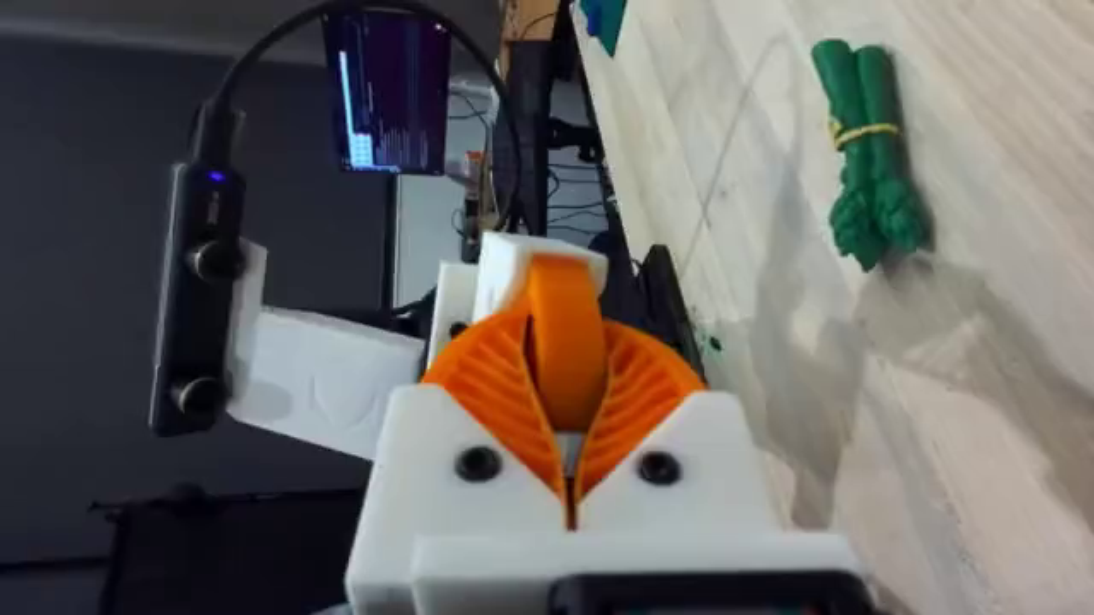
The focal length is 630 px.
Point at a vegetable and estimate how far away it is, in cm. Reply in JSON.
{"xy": [860, 154], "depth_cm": 26.3}
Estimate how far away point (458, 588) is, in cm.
10.3
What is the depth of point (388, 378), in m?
0.285
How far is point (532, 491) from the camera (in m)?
0.131
